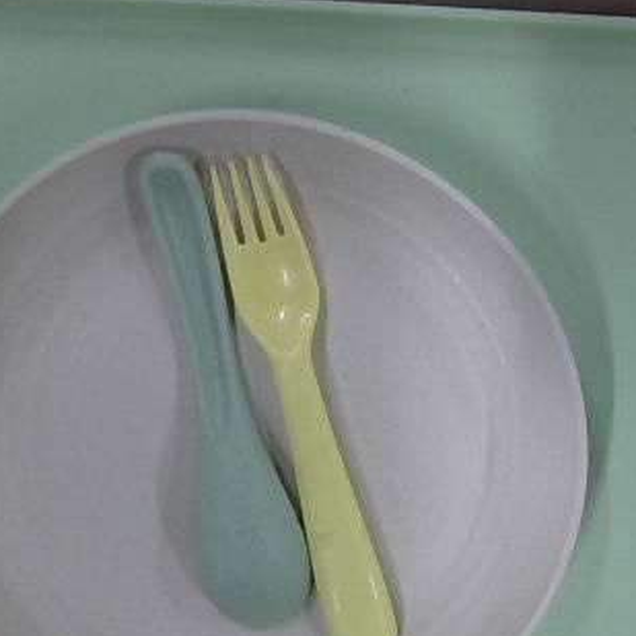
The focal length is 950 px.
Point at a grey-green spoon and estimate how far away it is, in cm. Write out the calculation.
Location: (248, 546)
Edges: (169, 151), (264, 625)
Span in pixels = √((264 - 169)² + (625 - 151)²) = 483 px
True span ≈ 15.0 cm
Depth = focal length · true span / span in pixels = 950 · 15.0 / 483 = 29.5 cm
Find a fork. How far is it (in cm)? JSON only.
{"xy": [266, 258], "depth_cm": 28.2}
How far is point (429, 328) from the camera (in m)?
0.295
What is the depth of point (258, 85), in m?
0.281
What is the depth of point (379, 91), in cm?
28.3
